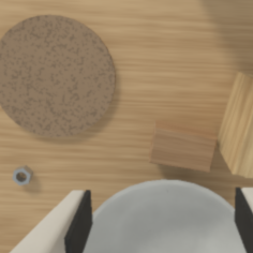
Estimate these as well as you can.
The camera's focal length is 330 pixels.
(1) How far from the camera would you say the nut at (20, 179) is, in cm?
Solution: Somewhere near 27.1 centimetres.
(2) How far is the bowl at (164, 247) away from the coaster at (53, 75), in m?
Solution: It comes to 0.164 metres.
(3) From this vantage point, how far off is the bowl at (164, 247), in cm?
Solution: 27.7 centimetres or so.
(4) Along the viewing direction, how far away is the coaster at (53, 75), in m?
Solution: Close to 0.244 metres.
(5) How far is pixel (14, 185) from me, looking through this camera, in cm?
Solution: Depth: 27.7 centimetres.
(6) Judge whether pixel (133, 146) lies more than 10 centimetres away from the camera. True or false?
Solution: True.
